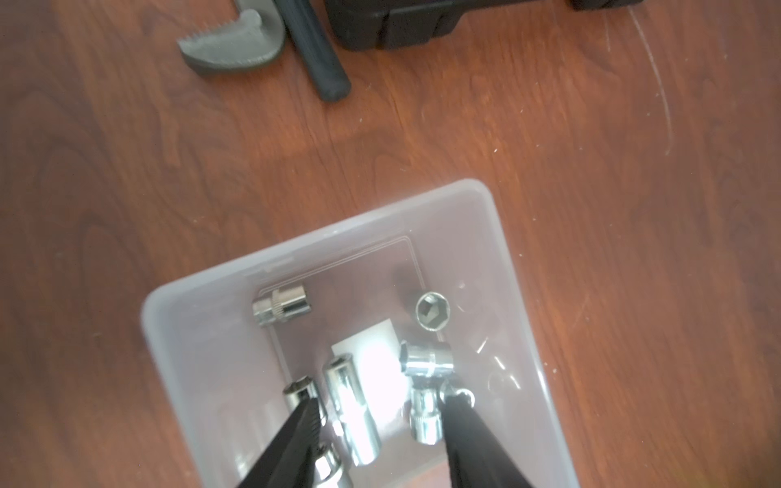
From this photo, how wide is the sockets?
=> 17 millimeters.
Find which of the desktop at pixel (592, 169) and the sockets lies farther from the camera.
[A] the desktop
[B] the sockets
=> A
